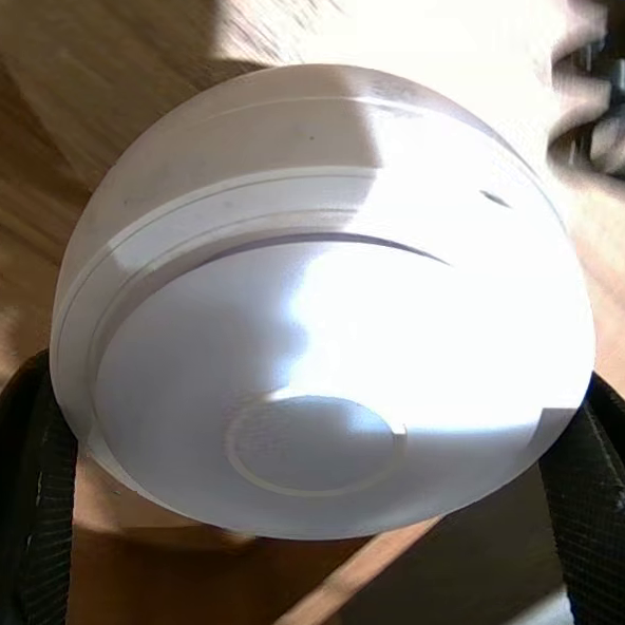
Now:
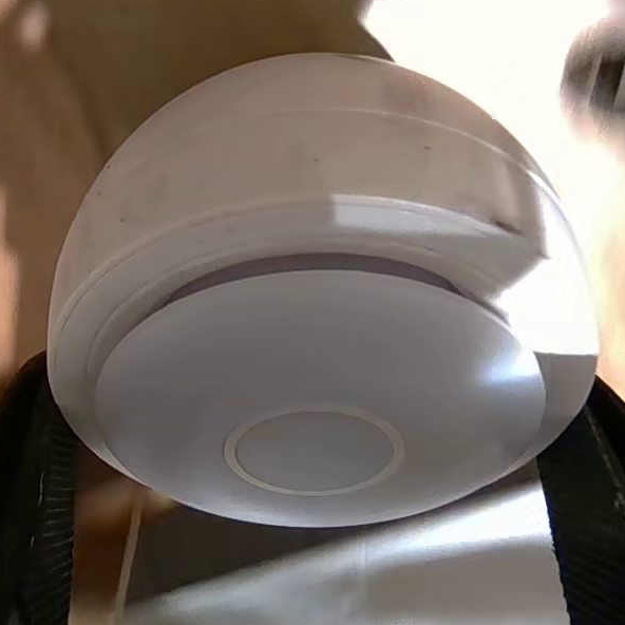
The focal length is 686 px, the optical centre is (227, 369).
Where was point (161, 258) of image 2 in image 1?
moved
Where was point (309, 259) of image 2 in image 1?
moved
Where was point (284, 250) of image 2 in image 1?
moved
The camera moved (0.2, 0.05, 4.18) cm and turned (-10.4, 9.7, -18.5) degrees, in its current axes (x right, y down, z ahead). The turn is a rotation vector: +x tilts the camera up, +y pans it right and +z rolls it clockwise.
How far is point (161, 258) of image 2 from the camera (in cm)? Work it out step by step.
Match in image 1: it moved, so can't triangulate
Depth by eye ≈ 7.7 cm
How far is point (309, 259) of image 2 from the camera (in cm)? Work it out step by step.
Match in image 1: it moved, so can't triangulate
Depth by eye ≈ 7.4 cm
